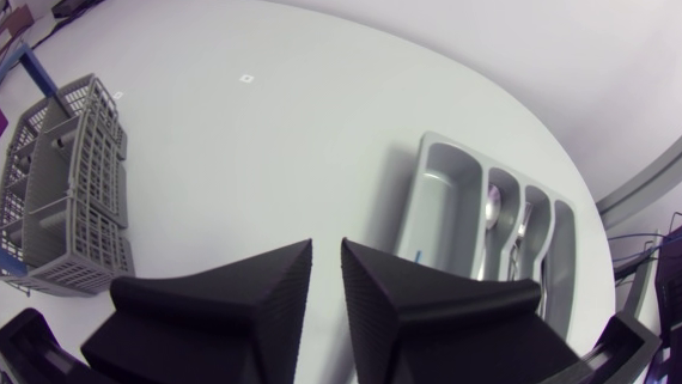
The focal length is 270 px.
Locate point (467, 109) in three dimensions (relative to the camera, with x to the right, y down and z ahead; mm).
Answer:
(223, -141, 425)

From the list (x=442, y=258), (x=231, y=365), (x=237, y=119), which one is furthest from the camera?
(x=237, y=119)

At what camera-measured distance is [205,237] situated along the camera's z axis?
0.26 meters

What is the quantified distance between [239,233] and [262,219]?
2.9cm

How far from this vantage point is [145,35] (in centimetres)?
39.5

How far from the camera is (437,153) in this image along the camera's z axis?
314 mm

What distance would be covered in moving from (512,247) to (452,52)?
0.42 m

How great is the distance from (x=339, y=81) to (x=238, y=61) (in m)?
0.17

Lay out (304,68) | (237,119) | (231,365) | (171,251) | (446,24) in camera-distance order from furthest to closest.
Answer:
(446,24) → (304,68) → (237,119) → (171,251) → (231,365)

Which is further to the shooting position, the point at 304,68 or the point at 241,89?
the point at 304,68

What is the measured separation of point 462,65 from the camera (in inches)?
19.42

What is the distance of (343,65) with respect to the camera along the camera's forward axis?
0.42 m

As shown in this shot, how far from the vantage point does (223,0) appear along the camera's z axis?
48.0cm

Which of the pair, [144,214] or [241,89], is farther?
[241,89]

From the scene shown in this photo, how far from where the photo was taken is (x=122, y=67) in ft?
1.14

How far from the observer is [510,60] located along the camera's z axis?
0.46m

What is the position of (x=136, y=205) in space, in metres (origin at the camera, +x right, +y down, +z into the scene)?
(-0.243, 0.020, 0.259)

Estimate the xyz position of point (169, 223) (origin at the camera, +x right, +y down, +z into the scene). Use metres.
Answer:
(-0.191, 0.038, 0.260)

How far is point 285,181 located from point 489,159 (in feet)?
0.82

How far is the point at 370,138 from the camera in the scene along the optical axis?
0.36 meters

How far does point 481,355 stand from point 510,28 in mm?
596

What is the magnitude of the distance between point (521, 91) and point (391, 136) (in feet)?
1.35

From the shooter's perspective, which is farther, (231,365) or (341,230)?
(341,230)
